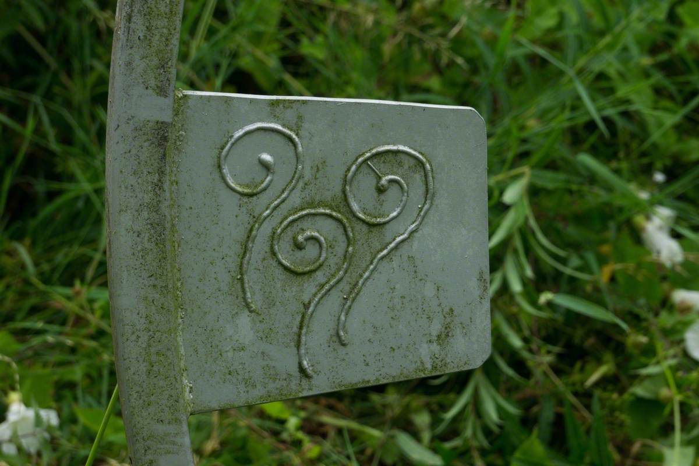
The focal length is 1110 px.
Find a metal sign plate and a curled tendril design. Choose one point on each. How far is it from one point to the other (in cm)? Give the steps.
Metal sign plate: pixel (325, 242), depth ≈ 56.0 cm
Curled tendril design: pixel (385, 219), depth ≈ 57.0 cm
Offset in the image plane ≈ 3.3 cm
Depth offset = 57.0 − 56.0 = 1.0 cm
Distance = √(offset in the image plane² + depth offset²) = √(3.3² + 1.0²) = 3.4 cm
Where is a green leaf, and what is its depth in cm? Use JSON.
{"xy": [587, 309], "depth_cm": 84.1}
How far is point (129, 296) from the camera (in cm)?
51.9
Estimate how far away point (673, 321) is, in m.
0.904
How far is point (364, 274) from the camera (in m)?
0.568
